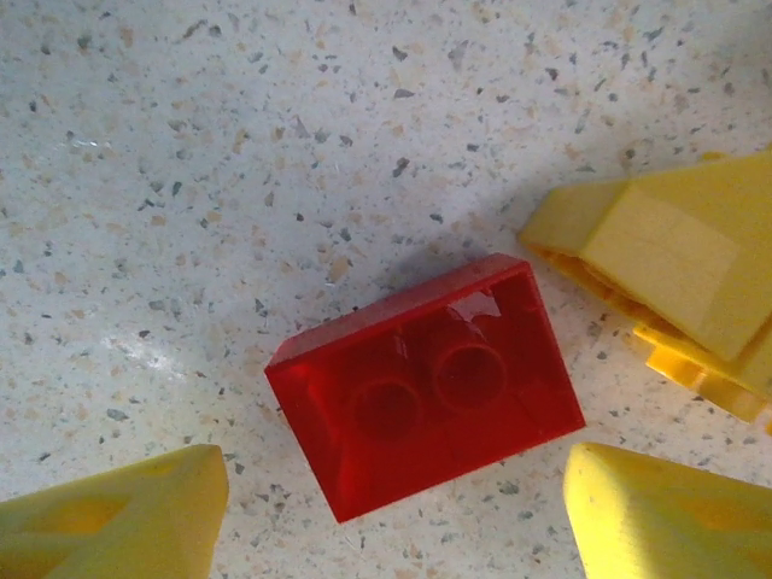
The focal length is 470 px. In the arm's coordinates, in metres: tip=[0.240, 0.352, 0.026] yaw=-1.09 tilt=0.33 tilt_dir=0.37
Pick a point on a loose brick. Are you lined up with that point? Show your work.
Loose brick: pixel (422, 386)
Spot straight below the gripper: (394, 469)
Offset right in the picture ≈ 0.006 m
Offset up in the picture ≈ 0.017 m
Picture right, in the arm's axes = (cos(yaw), sin(yaw)) = (cos(-1.09), sin(-1.09)) = (0.462, -0.887)
Picture up, in the arm's axes = (-sin(yaw), cos(yaw)) = (0.887, 0.462)
Move = offset right × picture right + offset up × picture up = 0.006 × (0.462, -0.887) + 0.017 × (0.887, 0.462) = (0.018, 0.003) m
New position = tip + move = (0.240, 0.352) + (0.018, 0.003) = (0.258, 0.355) m
Length of the move = √(0.018² + 0.003²) = 0.018 m
Lined up (within 0.02 m)? 0.018 < 0.02, so yes
